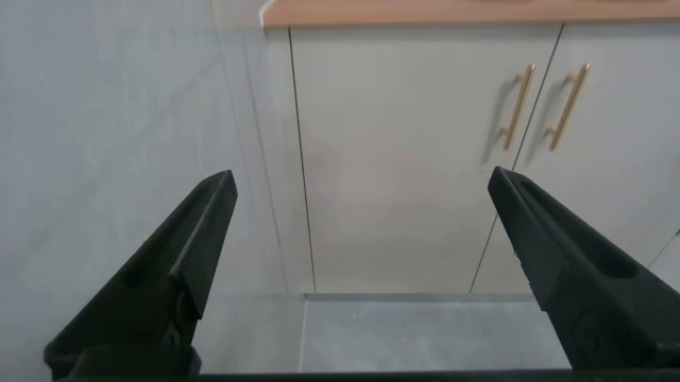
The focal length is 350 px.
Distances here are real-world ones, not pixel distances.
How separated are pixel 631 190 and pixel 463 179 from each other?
0.341m

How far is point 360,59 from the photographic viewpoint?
512 millimetres

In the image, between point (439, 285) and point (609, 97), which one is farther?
point (439, 285)

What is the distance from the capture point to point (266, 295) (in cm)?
51.4

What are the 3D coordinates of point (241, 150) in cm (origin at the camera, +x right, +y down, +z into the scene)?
(-10.8, -4.9, 38.4)

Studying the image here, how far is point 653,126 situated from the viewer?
58.9 centimetres

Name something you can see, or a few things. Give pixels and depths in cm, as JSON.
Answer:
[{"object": "cabinet doors", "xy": [426, 149], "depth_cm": 61.3}]

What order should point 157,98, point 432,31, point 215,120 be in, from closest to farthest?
point 157,98 → point 215,120 → point 432,31

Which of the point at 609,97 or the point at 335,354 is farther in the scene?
the point at 335,354

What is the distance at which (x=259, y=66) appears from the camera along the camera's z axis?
0.454 m

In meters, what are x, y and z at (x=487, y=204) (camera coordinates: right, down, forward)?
(0.299, 0.021, 0.693)

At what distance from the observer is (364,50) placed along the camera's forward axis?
0.503 meters

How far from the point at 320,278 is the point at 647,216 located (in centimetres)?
71.7

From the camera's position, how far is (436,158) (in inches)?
24.65

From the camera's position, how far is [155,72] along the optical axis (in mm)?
217

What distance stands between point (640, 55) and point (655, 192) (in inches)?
12.35

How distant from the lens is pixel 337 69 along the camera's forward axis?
52.0cm

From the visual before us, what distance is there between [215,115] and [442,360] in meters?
0.815
